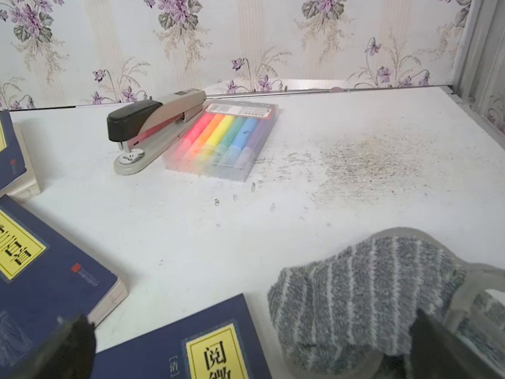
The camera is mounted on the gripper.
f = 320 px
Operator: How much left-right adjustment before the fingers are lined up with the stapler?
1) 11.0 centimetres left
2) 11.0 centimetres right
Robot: 1
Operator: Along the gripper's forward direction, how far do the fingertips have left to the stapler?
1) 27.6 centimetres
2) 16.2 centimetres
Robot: 1
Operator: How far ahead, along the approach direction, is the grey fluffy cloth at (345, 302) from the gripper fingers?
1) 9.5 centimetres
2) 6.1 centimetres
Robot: 2
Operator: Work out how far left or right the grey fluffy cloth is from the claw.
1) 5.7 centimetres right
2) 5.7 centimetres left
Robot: 1
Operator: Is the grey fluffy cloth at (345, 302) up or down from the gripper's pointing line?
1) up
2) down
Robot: 2
